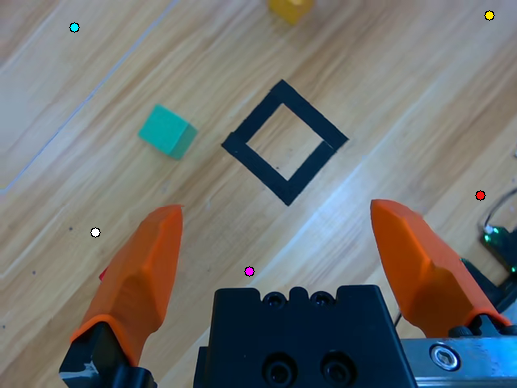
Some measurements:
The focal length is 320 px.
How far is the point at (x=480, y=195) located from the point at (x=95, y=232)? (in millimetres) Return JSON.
{"answer_mm": 437}
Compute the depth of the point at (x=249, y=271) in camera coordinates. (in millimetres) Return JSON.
{"answer_mm": 357}
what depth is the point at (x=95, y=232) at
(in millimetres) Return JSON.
{"answer_mm": 366}
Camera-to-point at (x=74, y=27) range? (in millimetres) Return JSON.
{"answer_mm": 372}
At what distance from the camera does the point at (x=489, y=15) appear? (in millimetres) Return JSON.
{"answer_mm": 353}
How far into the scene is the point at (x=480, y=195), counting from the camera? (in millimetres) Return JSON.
{"answer_mm": 349}
